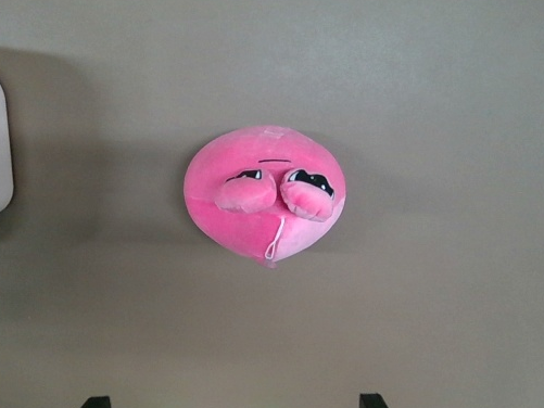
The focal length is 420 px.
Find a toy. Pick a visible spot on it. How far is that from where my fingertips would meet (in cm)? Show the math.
Where the fingertips would meet: pixel (236, 402), depth ≈ 16.4 cm
Toy: pixel (265, 189), depth ≈ 37.8 cm
Ahead = object depth − fingertip depth = 37.8 − 16.4 = 21.4 cm
Right of the fingertips ≈ 1.2 cm
Down from the fingertips ≈ -11.4 cm
Straight-line distance = √(ahead² + right² + down²) = √(21.4² + 1.2² + (-11.4)²) = 24.3 cm
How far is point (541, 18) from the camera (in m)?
0.492
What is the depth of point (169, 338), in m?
0.646
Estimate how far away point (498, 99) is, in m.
0.523
